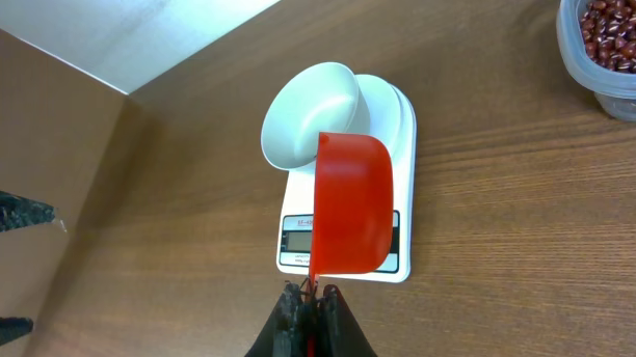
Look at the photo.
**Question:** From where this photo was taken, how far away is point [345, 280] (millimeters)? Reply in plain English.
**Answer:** Point [345, 280] appears at a camera distance of 335 mm.

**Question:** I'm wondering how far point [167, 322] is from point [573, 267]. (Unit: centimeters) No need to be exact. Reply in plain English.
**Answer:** distance from point [573, 267] to point [167, 322] is roughly 48 cm

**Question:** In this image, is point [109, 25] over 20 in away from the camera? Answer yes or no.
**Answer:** Yes.

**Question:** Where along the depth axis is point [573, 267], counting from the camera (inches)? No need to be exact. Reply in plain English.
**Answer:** From where the picture was taken, point [573, 267] is about 9 in away.

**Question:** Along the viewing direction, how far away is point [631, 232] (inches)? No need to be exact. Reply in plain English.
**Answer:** Seen from the camera, point [631, 232] lies at a depth of 9 in.

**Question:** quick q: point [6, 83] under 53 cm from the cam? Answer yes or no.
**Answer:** No.

